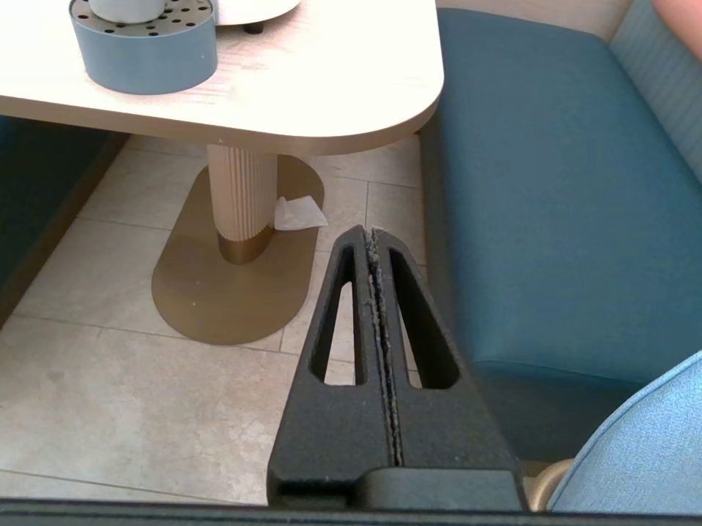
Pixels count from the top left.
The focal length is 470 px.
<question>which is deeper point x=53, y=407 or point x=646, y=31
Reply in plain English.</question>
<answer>Out of point x=53, y=407 and point x=646, y=31, the one further from the camera is point x=646, y=31.</answer>
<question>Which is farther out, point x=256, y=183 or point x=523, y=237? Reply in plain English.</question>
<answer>Between point x=256, y=183 and point x=523, y=237, the object deeper in the scene is point x=256, y=183.</answer>
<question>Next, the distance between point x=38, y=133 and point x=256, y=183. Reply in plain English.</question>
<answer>Point x=38, y=133 and point x=256, y=183 are 19.0 in apart.</answer>
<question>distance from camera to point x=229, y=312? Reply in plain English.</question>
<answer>The depth of point x=229, y=312 is 43.6 in.</answer>
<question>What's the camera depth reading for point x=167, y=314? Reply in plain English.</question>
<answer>In this image, the depth of point x=167, y=314 is roughly 42.5 in.</answer>
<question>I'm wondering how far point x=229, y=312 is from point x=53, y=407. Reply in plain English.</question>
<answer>Measured in 3D, the distance from point x=53, y=407 to point x=229, y=312 is 16.0 in.</answer>
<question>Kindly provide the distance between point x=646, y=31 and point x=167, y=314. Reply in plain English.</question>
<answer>The Euclidean distance from point x=646, y=31 to point x=167, y=314 measures 52.2 in.</answer>
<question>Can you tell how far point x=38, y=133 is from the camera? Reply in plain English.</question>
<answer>The range from the camera to point x=38, y=133 is 38.6 in.</answer>
